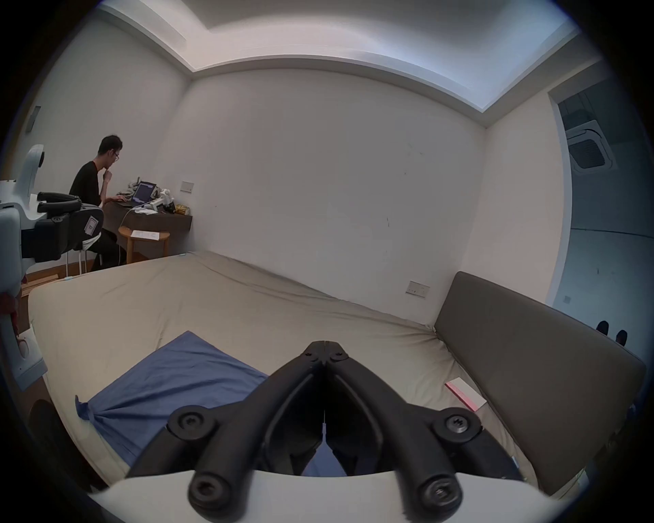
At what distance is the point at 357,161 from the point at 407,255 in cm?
77.7

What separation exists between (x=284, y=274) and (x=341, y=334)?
0.71 m

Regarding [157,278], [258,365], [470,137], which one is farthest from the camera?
[470,137]

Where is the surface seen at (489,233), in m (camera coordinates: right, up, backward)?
(1.121, 0.197, -1.016)

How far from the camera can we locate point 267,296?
3.520ft

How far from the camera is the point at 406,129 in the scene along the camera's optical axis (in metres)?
1.19

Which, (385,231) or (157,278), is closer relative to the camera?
(157,278)

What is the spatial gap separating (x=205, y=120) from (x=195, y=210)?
0.95 m

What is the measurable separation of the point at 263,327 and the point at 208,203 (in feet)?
4.20

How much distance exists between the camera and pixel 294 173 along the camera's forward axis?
1328mm

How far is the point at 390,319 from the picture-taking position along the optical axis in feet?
4.28

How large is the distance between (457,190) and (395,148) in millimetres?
579

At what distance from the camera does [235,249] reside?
1.46 m

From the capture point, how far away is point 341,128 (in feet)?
4.07

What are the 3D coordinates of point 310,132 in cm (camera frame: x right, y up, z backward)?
(-12.9, 99.6, -126.6)

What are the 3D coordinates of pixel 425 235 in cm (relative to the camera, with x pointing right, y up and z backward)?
(72.0, 19.4, -129.5)

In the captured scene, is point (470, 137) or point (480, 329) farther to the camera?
point (470, 137)

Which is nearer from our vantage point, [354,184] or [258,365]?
[258,365]

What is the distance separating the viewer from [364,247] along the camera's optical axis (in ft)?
4.45

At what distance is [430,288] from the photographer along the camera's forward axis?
4.402 ft

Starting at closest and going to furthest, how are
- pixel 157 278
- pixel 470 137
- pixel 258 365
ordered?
1. pixel 258 365
2. pixel 157 278
3. pixel 470 137

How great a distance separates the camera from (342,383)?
0.237 ft

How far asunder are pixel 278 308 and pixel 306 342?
11.33 inches
